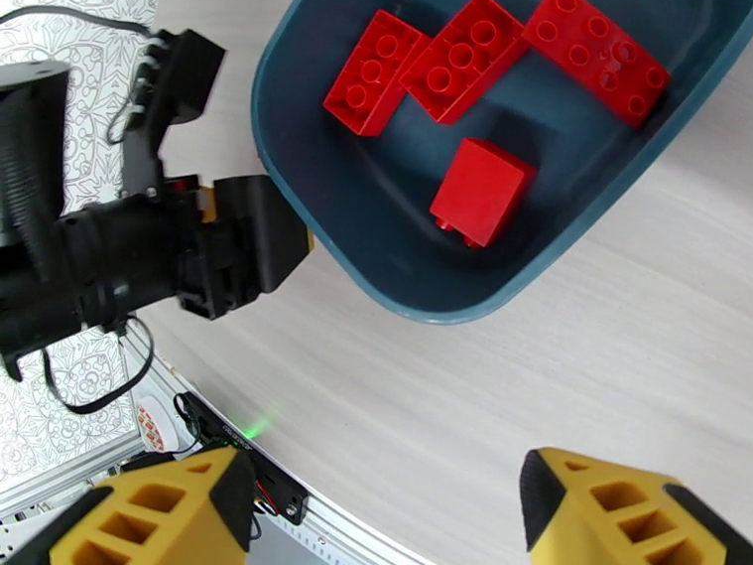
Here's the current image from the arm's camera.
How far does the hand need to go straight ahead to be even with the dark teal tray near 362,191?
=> 16.4 cm.
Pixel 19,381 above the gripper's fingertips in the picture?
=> Yes.
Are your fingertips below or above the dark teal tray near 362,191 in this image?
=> Below.
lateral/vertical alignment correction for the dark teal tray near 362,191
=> Left: 2.0 cm, then up: 1.8 cm.
